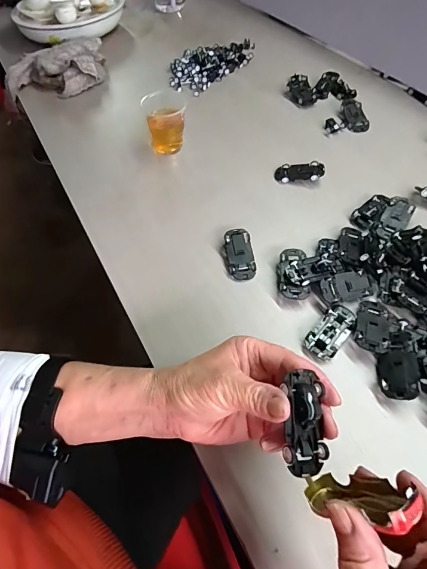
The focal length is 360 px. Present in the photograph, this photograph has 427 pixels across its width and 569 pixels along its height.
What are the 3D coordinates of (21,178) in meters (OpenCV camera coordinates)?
(-0.875, -0.489, 1.526)

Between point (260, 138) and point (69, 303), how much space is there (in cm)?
100.4

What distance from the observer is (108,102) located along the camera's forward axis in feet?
2.000

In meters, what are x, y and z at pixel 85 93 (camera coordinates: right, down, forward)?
(-0.242, -0.361, 0.628)

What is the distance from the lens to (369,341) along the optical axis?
1.182ft

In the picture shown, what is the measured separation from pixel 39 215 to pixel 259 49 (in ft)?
3.952

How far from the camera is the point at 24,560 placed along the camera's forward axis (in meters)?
0.241

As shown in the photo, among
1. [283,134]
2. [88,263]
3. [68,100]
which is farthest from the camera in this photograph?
[88,263]

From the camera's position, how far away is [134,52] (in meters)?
0.755

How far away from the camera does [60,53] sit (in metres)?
0.603

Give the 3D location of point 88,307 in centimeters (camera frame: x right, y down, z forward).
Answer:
(-46.7, 8.0, 129.8)

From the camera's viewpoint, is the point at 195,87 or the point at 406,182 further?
the point at 195,87

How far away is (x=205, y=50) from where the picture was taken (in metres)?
0.670

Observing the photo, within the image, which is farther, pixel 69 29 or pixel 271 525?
pixel 69 29

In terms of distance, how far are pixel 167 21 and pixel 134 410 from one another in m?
0.931

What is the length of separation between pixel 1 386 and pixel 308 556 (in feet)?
0.895

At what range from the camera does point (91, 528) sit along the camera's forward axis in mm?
335

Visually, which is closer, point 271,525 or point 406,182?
point 271,525

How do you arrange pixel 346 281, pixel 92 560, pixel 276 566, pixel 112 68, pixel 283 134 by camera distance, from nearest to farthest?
pixel 276 566, pixel 92 560, pixel 346 281, pixel 283 134, pixel 112 68

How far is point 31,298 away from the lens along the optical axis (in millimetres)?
1290

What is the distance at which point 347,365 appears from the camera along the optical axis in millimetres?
369

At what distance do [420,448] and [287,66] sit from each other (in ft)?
2.143

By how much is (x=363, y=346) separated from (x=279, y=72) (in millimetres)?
552
